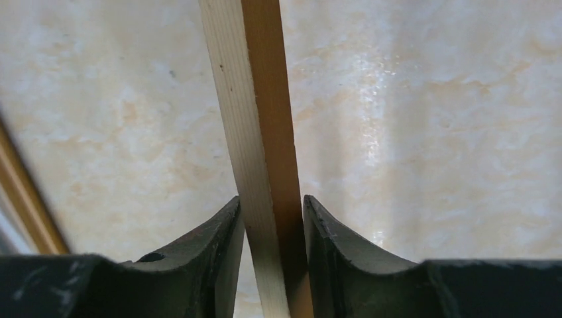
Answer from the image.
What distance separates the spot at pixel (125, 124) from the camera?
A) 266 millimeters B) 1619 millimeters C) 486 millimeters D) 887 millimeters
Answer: A
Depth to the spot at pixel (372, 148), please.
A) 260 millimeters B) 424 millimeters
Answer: A
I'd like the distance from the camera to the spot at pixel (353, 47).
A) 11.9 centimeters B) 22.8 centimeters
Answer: B
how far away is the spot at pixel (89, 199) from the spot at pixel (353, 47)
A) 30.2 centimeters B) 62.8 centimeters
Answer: A
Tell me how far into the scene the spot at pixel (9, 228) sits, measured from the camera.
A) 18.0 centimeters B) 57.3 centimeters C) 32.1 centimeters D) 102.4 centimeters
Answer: C
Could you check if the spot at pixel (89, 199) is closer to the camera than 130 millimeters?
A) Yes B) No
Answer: B
